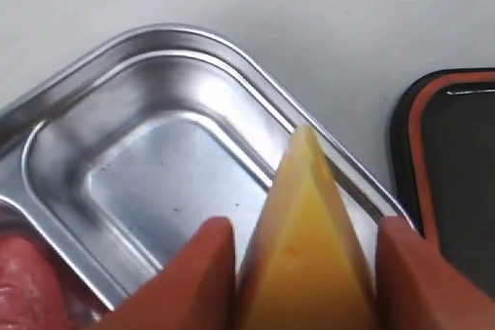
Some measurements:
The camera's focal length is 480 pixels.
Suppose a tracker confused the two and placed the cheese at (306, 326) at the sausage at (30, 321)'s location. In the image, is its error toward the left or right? left
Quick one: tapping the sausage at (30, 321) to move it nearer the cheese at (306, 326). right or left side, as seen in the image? left
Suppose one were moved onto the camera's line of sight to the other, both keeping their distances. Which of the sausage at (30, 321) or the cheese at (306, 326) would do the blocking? the cheese
